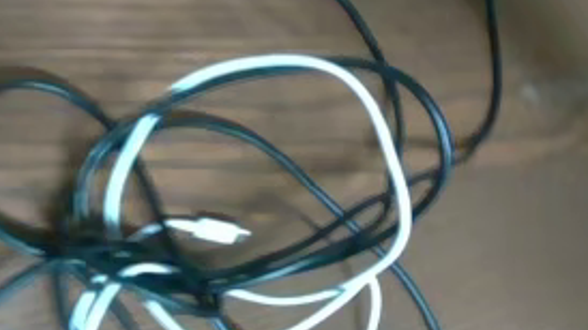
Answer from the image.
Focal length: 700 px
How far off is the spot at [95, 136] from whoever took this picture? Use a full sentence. From where the picture was taken, the spot at [95, 136] is about 0.291 meters away.
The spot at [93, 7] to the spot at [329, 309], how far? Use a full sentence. The real-world distance between the spot at [93, 7] and the spot at [329, 309] is approximately 0.179 meters.
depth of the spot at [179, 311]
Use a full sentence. In camera coordinates, the spot at [179, 311] has a depth of 0.294 meters.
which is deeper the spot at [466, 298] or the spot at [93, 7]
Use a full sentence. Of the spot at [466, 298] and the spot at [93, 7], the one sitting further away is the spot at [466, 298].
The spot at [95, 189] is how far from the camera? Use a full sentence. The image puts the spot at [95, 189] at a depth of 0.287 meters.
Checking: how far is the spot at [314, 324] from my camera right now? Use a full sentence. Along the camera's viewing axis, the spot at [314, 324] is 0.337 meters out.
